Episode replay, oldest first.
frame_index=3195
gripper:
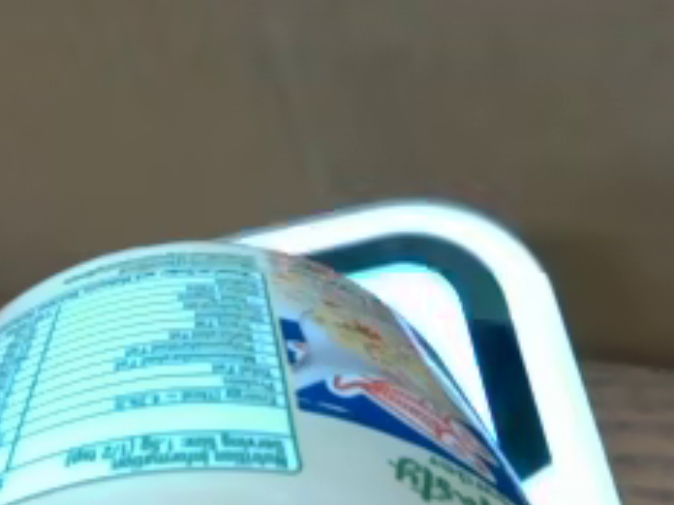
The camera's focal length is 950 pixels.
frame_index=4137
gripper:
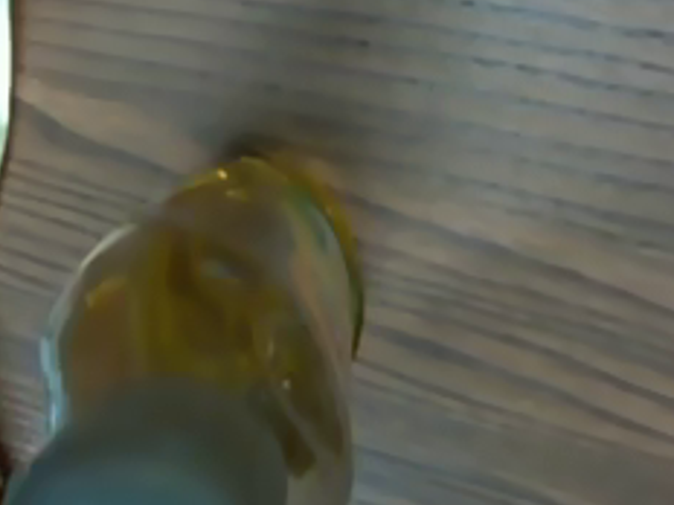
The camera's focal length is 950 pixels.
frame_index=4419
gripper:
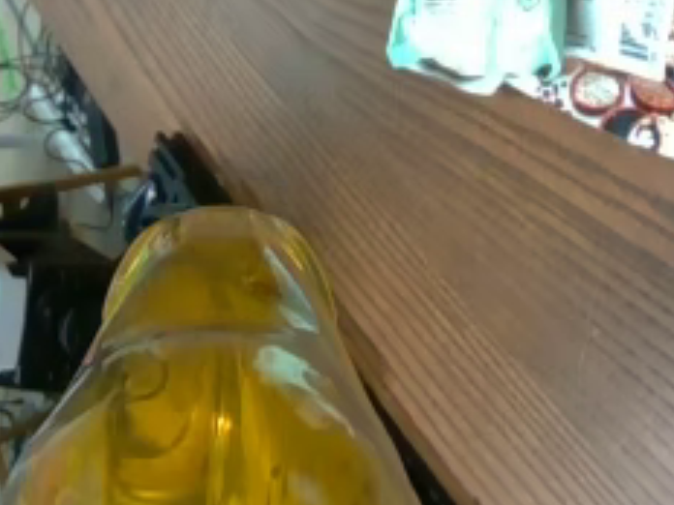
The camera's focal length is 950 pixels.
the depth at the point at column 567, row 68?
36.5 centimeters
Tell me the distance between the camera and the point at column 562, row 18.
33.8 centimeters
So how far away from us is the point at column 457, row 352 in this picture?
45.2 centimeters
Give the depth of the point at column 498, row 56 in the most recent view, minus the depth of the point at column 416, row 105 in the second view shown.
10.5 centimeters
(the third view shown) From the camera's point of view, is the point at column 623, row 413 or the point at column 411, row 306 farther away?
the point at column 411, row 306
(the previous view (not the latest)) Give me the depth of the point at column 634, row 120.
24.9 centimeters
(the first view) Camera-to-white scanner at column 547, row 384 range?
14.4 centimeters
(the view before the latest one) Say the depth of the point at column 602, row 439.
26.4 centimeters
